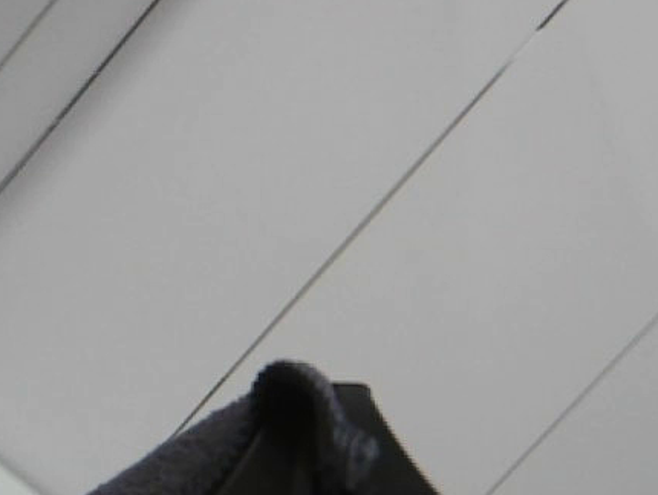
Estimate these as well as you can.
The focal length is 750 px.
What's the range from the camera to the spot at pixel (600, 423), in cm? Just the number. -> 109.9
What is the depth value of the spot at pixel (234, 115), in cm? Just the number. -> 96.5
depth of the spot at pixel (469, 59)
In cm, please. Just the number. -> 96.4
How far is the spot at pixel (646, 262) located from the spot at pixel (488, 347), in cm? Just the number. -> 24.1
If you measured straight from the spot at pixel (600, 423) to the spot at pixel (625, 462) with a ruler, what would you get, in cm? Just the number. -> 7.4
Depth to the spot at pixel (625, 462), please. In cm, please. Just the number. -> 111.6
